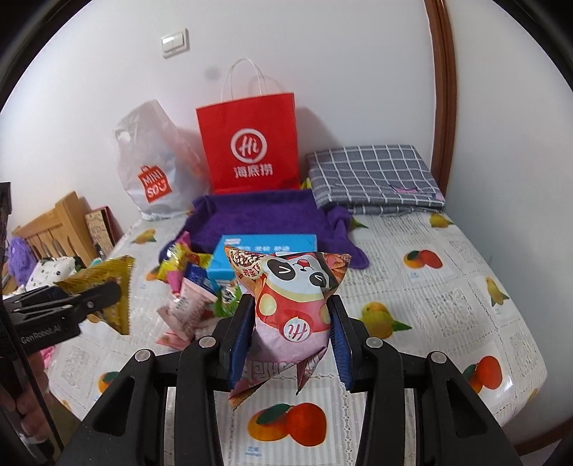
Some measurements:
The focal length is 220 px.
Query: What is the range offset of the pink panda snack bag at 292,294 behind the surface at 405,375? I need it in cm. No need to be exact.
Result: 4
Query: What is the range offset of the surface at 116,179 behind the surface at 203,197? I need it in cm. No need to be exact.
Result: 8
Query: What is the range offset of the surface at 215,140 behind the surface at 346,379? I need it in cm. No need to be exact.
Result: 39
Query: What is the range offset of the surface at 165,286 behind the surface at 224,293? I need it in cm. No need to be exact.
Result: 7
